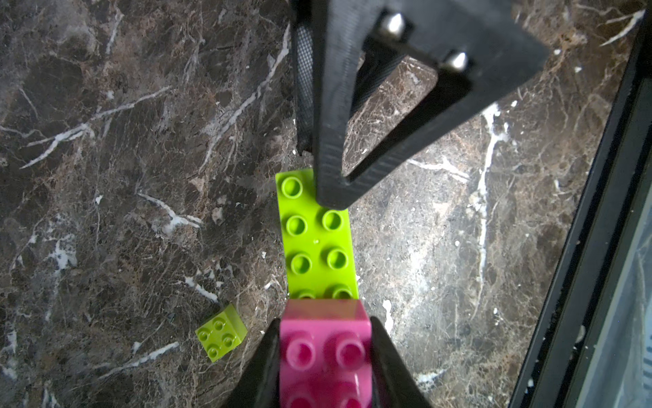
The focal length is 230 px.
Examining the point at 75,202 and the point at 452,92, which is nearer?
the point at 452,92

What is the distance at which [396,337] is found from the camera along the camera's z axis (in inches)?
8.85

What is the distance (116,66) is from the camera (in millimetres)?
236

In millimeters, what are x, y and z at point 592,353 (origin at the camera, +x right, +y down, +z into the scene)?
(265, 142, 222)

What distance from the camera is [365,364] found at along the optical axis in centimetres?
7.0

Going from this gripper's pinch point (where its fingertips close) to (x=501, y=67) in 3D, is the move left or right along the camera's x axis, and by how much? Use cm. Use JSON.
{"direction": "right", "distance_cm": 5.0}

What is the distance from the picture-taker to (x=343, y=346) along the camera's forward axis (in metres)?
0.073

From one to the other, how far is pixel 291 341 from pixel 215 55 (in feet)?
0.863

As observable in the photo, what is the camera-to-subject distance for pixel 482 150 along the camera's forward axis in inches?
9.11

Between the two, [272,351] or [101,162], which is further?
[101,162]

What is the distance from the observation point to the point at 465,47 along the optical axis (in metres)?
0.061

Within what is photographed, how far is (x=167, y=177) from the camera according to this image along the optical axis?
23.2cm

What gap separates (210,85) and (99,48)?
123 millimetres

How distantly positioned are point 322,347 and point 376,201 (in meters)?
0.172

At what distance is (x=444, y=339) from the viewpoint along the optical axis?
0.737 ft

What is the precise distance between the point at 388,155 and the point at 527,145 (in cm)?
23.8

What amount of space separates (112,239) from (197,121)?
0.140 m

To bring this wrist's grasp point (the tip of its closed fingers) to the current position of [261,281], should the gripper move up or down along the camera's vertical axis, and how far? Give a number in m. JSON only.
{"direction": "down", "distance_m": 0.027}

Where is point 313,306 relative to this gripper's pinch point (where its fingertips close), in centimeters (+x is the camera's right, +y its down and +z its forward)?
(-0.3, -1.2, -0.9)

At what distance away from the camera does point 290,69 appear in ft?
0.772

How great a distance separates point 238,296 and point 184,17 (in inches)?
10.82

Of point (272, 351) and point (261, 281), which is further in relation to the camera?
point (261, 281)

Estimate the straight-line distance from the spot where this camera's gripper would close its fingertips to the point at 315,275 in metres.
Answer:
0.020

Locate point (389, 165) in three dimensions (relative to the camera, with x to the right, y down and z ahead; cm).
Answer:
(2.7, -1.2, 8.8)

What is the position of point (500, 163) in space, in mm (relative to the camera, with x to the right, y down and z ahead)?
(183, -33, 231)
